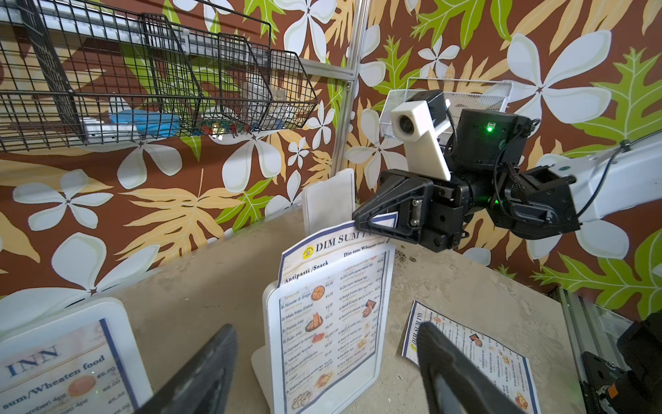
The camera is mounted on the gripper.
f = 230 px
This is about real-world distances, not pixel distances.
Measure how far point (599, 286) and point (177, 272) are from each other.
about 0.972 m
Which has the larger distance to the camera, point (177, 272) or point (251, 169)?
point (251, 169)
Depth to point (189, 238), please.
about 0.536 m
In three-dimensional space, how far apart are point (451, 399) and point (189, 238)?
about 0.588 m
Camera-to-point (433, 129) range?
about 0.223 m
Which is closer to where the photo was taken from, point (599, 286) or point (238, 78)?
point (238, 78)
What's the length of the vector from point (251, 169) to point (433, 129)?
about 0.494 m
In this picture, how far from the camera is point (451, 399)?
about 0.074 m
